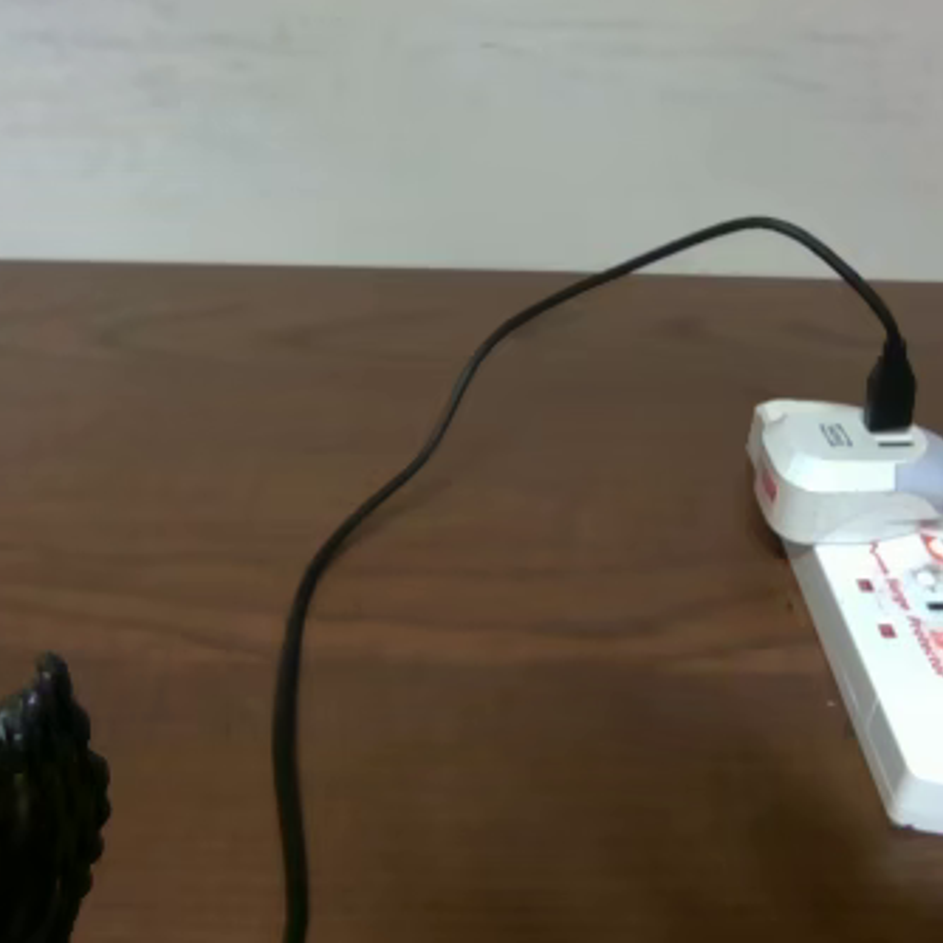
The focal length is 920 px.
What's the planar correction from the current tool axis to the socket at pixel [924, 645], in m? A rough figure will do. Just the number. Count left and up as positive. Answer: [-0.13, -0.12]
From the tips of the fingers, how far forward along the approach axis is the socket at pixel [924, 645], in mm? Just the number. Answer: 172
